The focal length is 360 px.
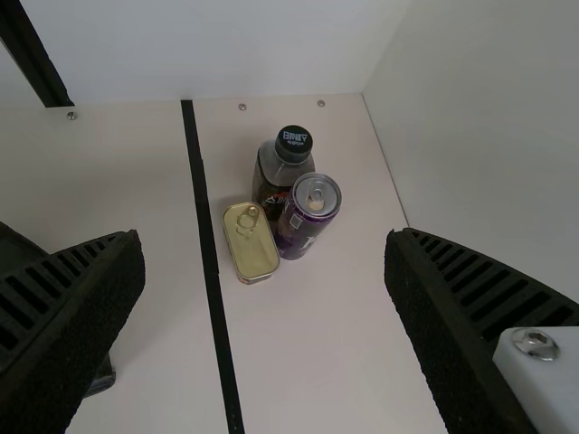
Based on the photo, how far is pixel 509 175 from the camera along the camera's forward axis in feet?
1.25

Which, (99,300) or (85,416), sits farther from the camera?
(85,416)

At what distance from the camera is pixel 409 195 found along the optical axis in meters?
0.56

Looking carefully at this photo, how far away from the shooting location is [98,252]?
9.1 centimetres

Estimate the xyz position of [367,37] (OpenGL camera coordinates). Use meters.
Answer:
(0.119, 0.273, -0.540)

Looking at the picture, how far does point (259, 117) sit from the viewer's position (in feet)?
1.95

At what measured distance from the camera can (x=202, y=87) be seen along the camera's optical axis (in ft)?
1.84

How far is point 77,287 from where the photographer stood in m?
0.08

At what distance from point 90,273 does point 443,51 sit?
1.606 ft

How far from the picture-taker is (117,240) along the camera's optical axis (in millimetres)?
96

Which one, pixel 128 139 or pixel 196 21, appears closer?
pixel 196 21

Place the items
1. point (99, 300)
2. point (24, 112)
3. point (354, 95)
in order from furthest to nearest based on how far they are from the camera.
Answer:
point (354, 95) → point (24, 112) → point (99, 300)

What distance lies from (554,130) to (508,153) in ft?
0.17

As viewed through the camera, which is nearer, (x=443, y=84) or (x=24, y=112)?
(x=443, y=84)

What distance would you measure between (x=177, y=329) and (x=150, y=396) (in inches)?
3.08

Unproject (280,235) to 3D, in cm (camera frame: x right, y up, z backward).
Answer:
(-1.2, -2.4, -45.3)

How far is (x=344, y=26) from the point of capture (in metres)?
0.51

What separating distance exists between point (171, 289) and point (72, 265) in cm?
39.7

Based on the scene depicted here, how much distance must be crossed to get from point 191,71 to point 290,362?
43.5 cm

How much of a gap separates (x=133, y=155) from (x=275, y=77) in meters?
0.25

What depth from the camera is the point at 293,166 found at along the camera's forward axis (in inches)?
15.83

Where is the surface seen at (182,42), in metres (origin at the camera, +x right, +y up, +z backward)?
(-0.145, 0.235, -0.476)

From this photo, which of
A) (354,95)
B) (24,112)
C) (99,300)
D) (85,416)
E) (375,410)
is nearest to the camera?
(99,300)
